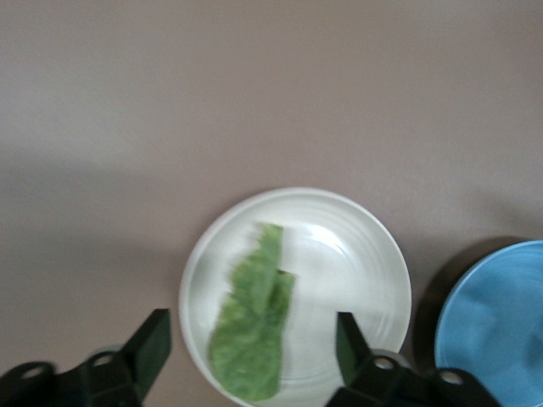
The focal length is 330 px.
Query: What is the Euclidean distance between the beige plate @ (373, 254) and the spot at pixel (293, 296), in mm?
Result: About 80mm.
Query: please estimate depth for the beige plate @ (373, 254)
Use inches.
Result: Estimated at 11.4in.
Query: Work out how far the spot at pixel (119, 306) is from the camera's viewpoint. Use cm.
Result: Close to 28.8cm.
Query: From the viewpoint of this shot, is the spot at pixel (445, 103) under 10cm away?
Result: No.
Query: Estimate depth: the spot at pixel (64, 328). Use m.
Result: Looks like 0.285m.
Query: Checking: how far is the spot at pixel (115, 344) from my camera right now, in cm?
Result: Depth: 28.9cm.
